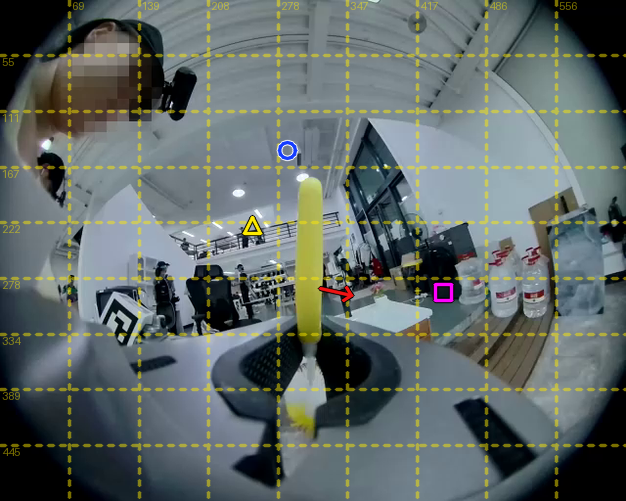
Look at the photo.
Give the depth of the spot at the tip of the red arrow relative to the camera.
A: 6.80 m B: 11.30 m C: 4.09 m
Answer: C: 4.09 m
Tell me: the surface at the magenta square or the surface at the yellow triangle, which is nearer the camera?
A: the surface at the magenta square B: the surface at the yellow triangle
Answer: A: the surface at the magenta square
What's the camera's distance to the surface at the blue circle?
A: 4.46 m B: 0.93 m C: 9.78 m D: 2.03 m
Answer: A: 4.46 m
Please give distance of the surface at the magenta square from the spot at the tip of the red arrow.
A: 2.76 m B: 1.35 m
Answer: A: 2.76 m
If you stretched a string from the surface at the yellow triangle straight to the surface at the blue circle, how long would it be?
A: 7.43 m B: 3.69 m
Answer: B: 3.69 m
